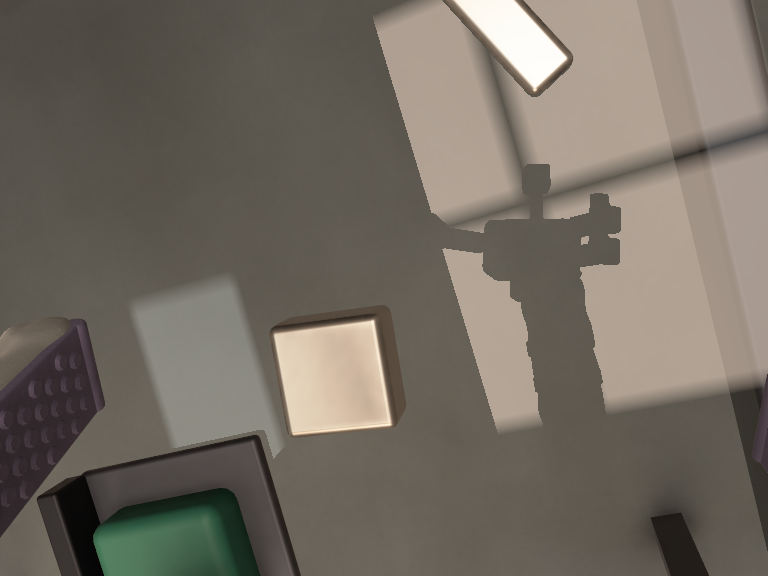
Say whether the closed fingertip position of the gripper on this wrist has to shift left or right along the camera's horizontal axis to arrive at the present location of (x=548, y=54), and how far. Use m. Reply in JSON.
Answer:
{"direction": "right", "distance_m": 0.066}

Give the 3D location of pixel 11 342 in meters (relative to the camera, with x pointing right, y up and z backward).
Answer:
(-0.062, -0.009, -0.120)

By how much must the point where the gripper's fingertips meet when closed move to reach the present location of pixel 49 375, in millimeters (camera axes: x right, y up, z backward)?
(-62, -2, 13)

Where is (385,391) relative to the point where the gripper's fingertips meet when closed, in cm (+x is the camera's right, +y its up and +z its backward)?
(-0.7, -3.3, -18.1)

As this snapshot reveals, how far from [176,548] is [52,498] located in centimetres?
7.2

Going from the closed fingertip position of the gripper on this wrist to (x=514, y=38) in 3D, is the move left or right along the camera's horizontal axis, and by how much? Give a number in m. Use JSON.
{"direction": "right", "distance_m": 0.051}

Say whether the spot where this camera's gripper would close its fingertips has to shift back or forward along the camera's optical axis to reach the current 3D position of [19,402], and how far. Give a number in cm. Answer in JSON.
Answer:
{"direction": "back", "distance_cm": 2.1}

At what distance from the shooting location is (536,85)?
32.3cm

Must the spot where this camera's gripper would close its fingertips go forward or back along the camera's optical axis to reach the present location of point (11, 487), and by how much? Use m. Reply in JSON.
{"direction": "back", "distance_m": 0.024}

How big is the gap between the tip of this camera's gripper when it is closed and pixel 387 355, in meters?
0.183

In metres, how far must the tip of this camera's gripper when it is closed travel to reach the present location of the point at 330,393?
0.191

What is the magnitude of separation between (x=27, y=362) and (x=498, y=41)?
0.265 m

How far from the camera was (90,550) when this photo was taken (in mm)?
388

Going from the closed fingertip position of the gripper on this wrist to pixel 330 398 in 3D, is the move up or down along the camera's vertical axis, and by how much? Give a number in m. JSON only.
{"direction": "down", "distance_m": 0.036}

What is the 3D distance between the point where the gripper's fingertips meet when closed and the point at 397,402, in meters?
0.191

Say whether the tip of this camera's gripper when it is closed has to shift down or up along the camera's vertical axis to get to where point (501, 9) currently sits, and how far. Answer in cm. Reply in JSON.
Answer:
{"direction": "up", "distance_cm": 13.6}

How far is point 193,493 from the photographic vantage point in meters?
0.387

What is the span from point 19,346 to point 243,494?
28.3cm

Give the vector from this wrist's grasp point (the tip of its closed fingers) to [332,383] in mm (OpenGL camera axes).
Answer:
(-30, -30, -185)

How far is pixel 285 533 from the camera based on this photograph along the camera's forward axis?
38.3 cm
